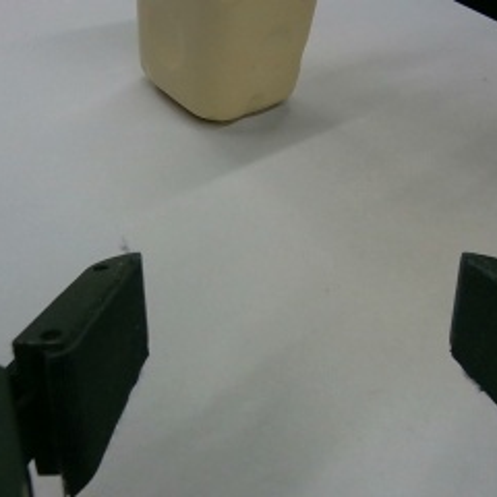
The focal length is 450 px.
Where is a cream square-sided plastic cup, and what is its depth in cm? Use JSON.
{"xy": [222, 46], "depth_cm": 23.3}
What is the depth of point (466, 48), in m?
0.446
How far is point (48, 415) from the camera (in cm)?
6.7
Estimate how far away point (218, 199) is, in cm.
23.6
